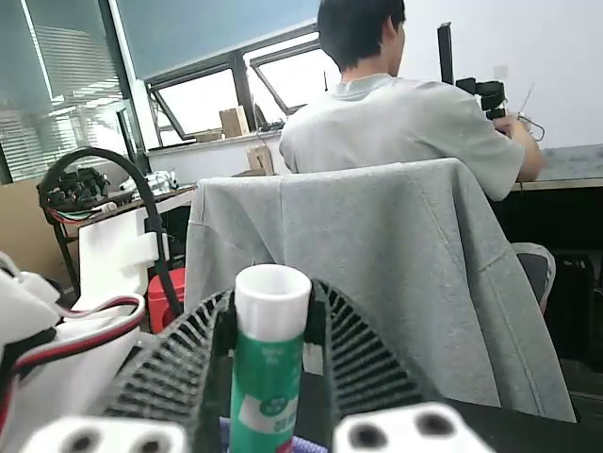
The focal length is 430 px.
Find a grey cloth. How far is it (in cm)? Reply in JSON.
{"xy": [405, 236], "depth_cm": 54.8}
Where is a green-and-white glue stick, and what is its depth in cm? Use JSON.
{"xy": [258, 403], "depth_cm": 12.6}
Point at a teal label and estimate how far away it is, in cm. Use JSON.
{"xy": [267, 370], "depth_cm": 12.2}
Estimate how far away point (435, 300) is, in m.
0.542
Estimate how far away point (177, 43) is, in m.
2.814
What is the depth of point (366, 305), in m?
0.594
